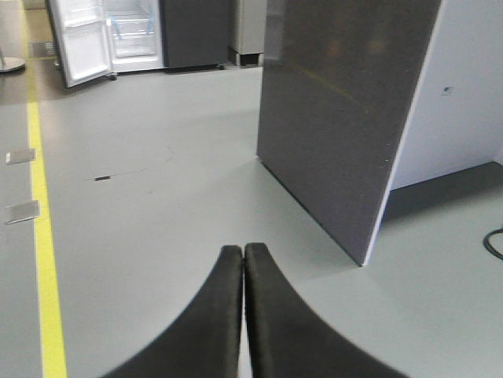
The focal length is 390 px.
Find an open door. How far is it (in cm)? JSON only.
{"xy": [79, 42], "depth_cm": 233.9}
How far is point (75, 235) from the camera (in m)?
1.39
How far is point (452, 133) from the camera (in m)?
1.71
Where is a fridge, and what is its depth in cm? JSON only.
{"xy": [134, 31], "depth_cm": 267.9}
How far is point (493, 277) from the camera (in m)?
1.33
